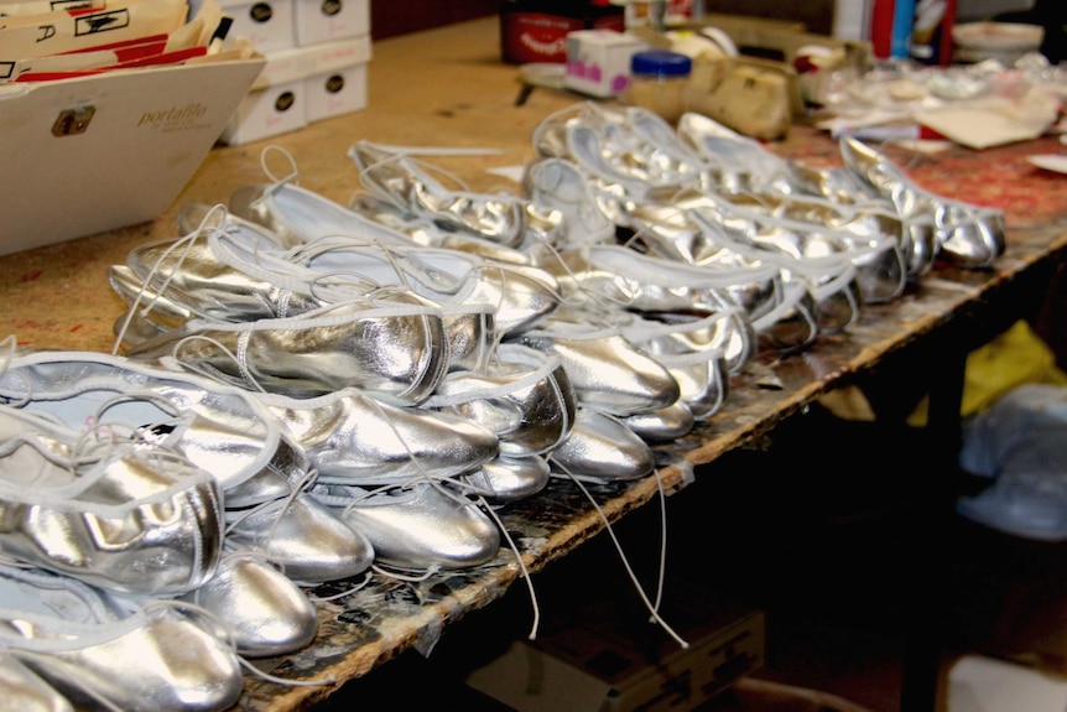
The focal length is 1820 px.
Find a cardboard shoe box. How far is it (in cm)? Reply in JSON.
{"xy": [302, 89], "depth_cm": 214.2}
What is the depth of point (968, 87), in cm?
231.7
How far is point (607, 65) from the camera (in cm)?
226.3
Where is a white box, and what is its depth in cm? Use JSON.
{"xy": [337, 77], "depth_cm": 219.7}
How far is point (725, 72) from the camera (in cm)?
218.8
